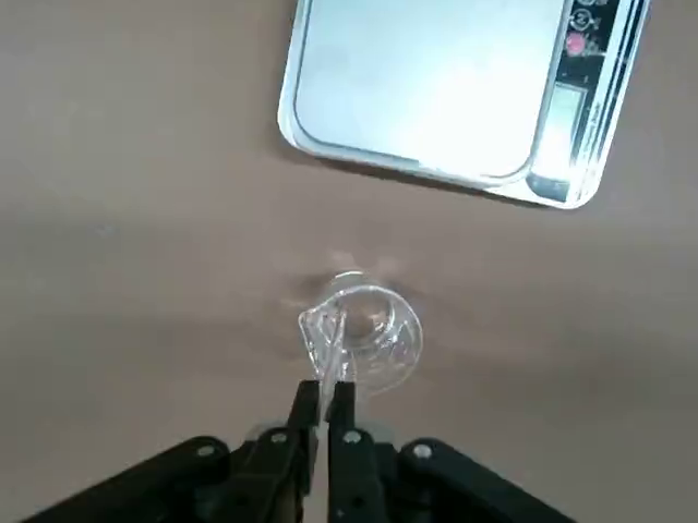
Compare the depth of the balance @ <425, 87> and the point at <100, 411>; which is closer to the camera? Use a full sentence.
Of the point at <100, 411> and the balance @ <425, 87>, the one nearer the lens is the balance @ <425, 87>.
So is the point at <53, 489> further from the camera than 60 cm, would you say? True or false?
false
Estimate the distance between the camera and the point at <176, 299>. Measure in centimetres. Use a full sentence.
The camera is separated from the point at <176, 299> by 27.8 cm.
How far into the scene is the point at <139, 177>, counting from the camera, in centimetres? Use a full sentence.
The estimated depth of the point at <139, 177> from the camera is 26.6 cm.
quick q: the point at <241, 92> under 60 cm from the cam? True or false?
true
